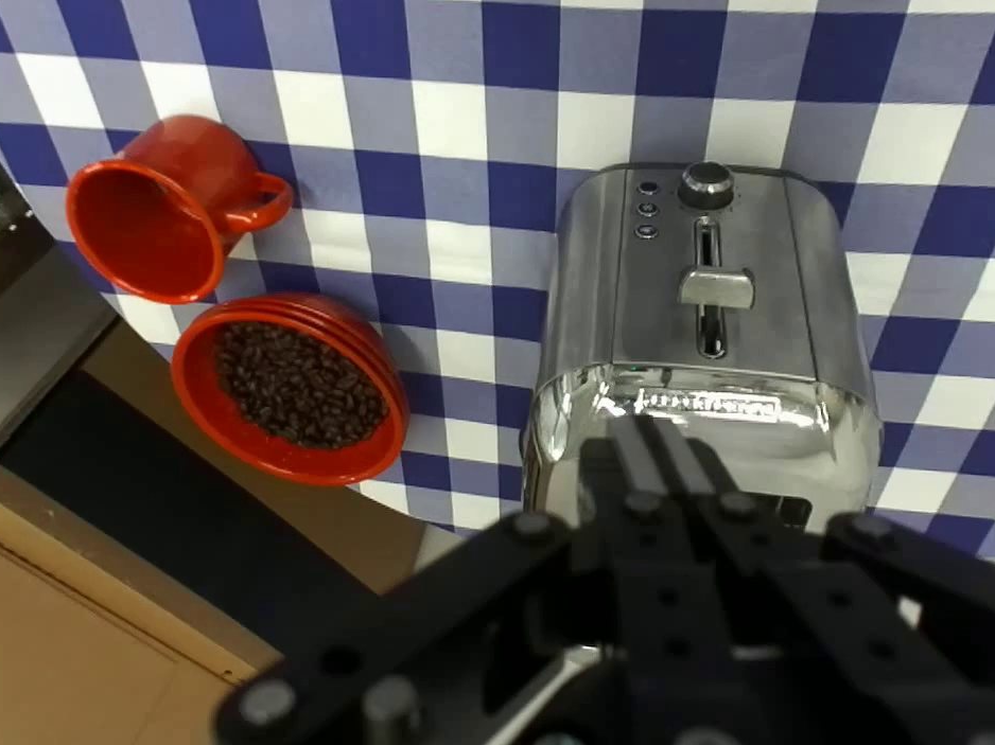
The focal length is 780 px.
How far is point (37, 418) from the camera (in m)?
0.858
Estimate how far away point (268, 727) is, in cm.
8.0
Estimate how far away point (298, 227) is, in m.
0.509
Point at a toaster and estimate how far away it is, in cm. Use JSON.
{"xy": [700, 335], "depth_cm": 32.4}
